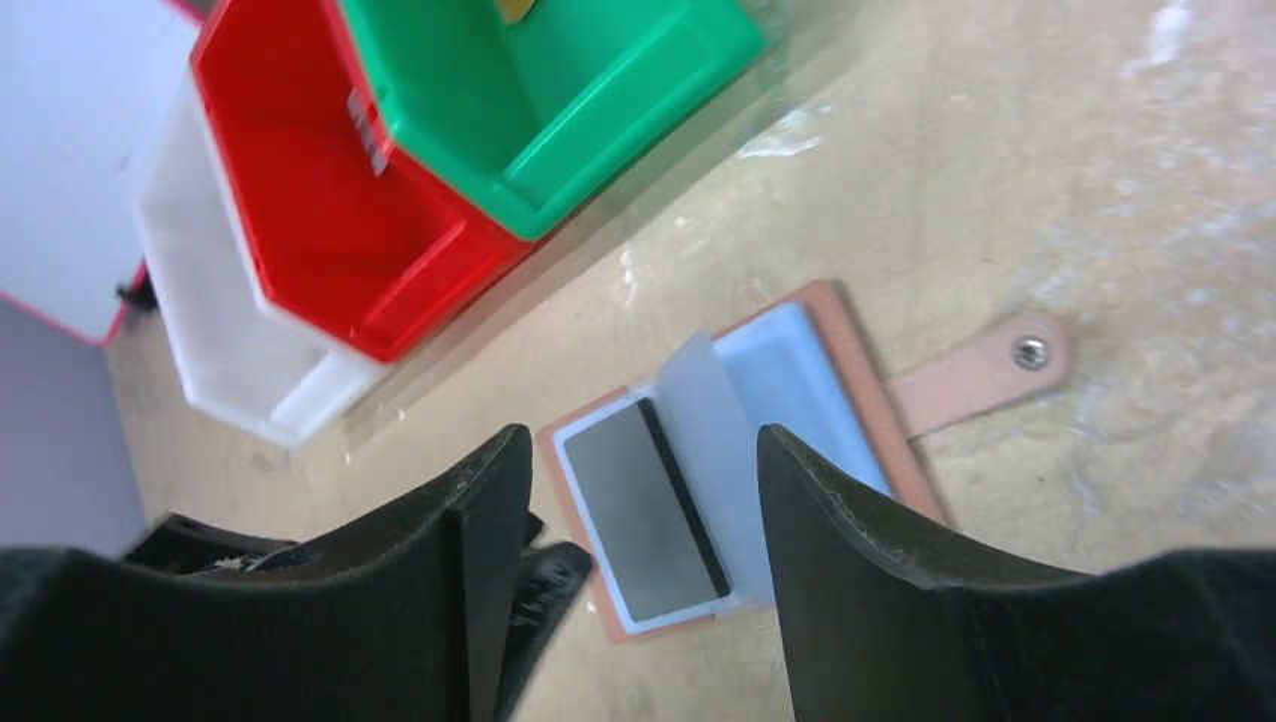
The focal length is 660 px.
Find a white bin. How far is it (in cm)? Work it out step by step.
Pixel: (277, 376)
Edges: (146, 176), (318, 428)
Size in pixels = sqrt((318 - 146)**2 + (428 - 176)**2) = 305 px
Real size ~ 18.1 cm
Distance from the camera = focal length * real size / size in pixels = 660 * 18.1 / 305 = 39.2 cm
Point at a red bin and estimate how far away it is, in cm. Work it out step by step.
Pixel: (373, 248)
Edges: (198, 42), (445, 322)
Size in pixels = sqrt((445 - 198)**2 + (322 - 42)**2) = 373 px
Real size ~ 18.4 cm
Distance from the camera = focal length * real size / size in pixels = 660 * 18.4 / 373 = 32.6 cm
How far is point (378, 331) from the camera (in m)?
0.32
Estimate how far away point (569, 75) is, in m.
0.28
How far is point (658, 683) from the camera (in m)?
0.29
